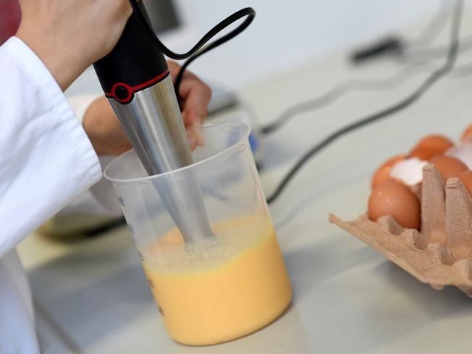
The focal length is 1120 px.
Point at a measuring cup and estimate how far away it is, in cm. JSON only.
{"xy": [215, 262], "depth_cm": 85.7}
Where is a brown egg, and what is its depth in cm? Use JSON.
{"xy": [395, 204], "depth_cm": 92.5}
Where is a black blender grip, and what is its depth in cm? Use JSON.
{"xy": [131, 62], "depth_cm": 82.5}
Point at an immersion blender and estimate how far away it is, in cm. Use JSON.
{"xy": [153, 121], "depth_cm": 84.5}
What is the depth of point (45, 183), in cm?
83.9
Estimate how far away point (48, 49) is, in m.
0.819
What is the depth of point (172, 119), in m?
0.855
